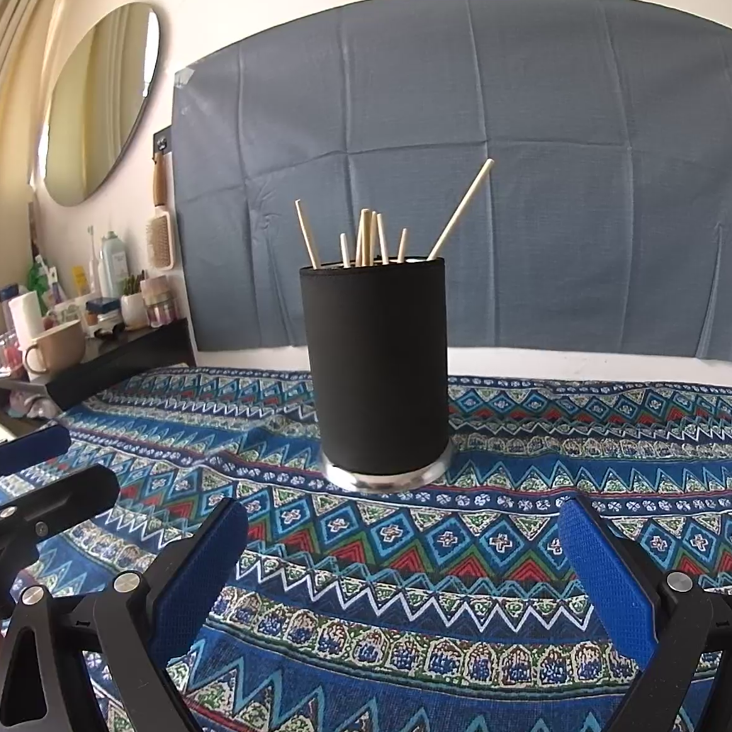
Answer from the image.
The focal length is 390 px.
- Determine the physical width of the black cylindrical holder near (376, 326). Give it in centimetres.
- Approx. 10.0 cm.
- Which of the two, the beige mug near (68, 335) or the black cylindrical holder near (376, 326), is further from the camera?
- The beige mug.
